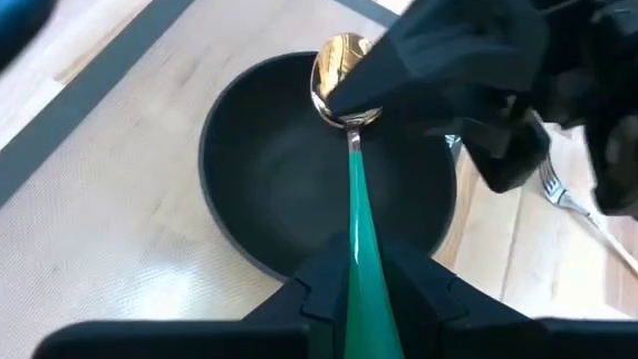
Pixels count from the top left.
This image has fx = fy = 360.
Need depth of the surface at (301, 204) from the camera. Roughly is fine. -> 26 cm
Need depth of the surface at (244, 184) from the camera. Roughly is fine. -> 24 cm
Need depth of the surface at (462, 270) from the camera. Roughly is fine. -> 28 cm
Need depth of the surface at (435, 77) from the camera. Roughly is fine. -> 13 cm
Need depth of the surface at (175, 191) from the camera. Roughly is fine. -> 26 cm
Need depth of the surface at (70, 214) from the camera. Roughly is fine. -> 24 cm
